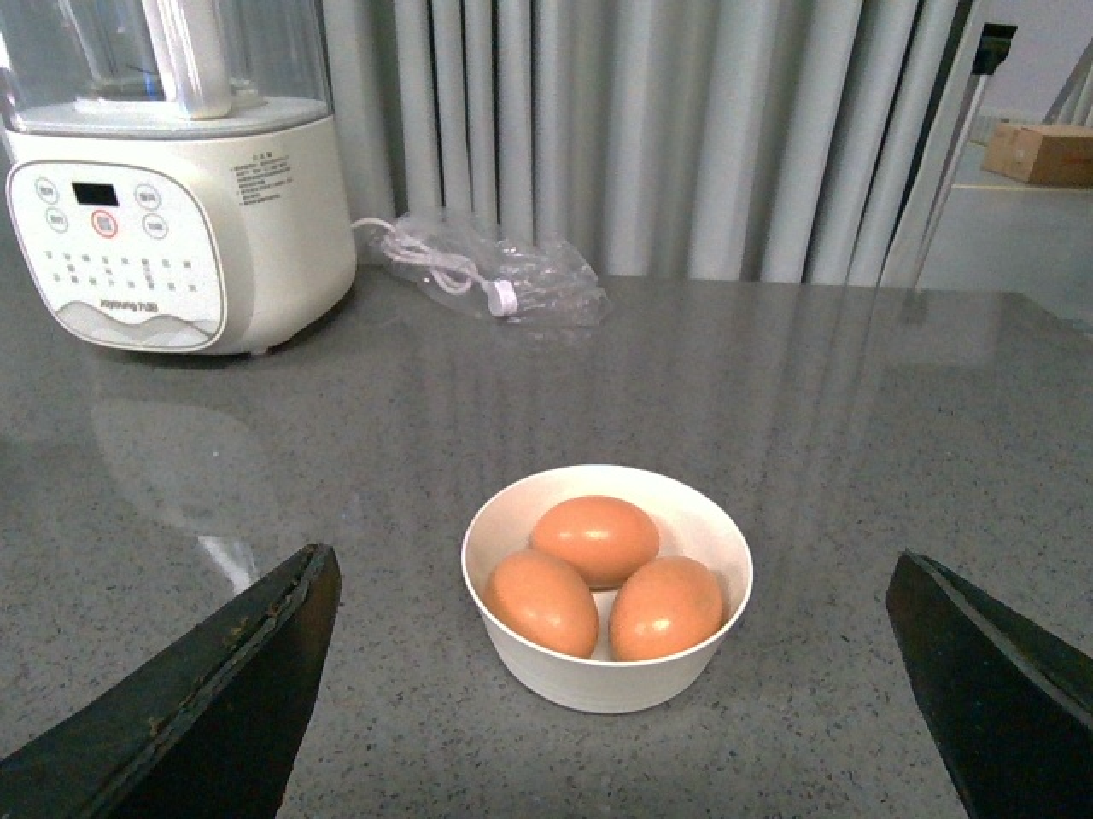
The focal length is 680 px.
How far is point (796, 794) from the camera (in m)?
0.24
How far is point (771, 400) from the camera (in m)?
0.49
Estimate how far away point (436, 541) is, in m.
0.35
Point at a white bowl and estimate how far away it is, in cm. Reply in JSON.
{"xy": [695, 528], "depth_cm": 31.1}
